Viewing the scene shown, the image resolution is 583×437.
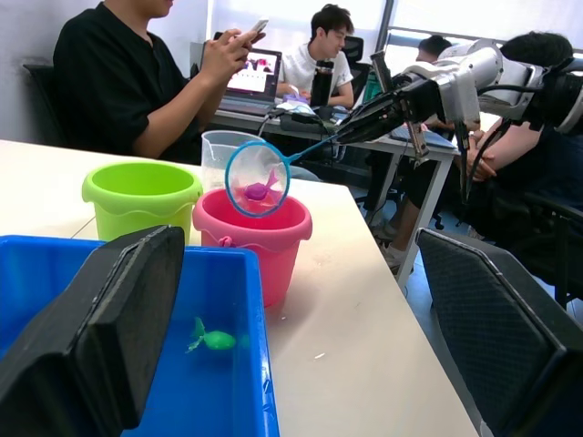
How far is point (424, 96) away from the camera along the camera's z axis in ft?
1.132

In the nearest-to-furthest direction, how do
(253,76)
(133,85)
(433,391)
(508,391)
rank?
(508,391) → (433,391) → (133,85) → (253,76)

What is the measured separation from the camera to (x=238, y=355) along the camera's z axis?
10.29 inches

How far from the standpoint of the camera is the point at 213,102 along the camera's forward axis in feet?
3.292

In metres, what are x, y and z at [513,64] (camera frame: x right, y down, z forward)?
(0.244, -0.165, 0.380)

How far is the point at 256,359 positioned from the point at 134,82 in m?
0.876

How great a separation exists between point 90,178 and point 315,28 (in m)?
1.424

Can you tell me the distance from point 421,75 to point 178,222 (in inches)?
11.18

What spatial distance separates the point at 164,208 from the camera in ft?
1.093

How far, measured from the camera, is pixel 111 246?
0.247 feet

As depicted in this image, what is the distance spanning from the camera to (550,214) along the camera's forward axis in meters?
1.065

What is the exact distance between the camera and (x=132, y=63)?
0.908 metres

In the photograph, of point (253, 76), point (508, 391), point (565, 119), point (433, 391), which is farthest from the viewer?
point (253, 76)

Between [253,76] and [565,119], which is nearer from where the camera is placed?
[565,119]

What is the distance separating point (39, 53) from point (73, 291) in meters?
1.070

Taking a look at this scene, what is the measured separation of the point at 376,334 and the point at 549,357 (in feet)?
0.996

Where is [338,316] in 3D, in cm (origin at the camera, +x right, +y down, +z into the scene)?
(5.1, 9.8, 35.9)

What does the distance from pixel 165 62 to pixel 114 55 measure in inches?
7.41

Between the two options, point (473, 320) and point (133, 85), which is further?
point (133, 85)

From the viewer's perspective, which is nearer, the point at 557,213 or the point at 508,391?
the point at 508,391

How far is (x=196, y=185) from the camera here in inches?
13.93

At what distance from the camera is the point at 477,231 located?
1236mm

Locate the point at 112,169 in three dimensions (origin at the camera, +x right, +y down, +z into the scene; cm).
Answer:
(-18.6, -5.2, 38.3)
